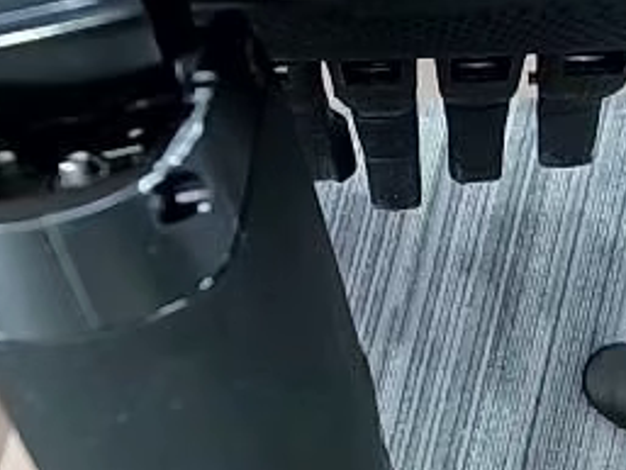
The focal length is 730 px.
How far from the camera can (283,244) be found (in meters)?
0.07

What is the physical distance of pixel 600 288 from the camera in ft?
1.78

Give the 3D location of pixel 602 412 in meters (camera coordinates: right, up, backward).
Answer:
(0.216, -0.132, -0.527)

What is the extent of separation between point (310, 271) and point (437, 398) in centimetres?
53.0

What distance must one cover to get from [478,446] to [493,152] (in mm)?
454

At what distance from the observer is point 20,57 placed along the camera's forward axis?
6.3 centimetres

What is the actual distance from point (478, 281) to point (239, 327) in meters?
0.53

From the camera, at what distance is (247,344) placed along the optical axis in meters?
0.07

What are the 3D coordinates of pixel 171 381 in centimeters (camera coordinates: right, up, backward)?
(-1.3, -1.3, -6.9)

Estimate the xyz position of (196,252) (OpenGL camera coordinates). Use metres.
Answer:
(-0.010, -0.001, -0.064)

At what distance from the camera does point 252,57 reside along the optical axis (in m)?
0.07

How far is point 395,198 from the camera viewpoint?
0.544 feet

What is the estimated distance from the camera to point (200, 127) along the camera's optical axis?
0.205 feet

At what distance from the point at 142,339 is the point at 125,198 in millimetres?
14

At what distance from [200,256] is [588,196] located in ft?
1.78

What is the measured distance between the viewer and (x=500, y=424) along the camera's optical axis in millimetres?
558

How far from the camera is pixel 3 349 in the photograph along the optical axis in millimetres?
68

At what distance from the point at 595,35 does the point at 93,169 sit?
5.0 cm
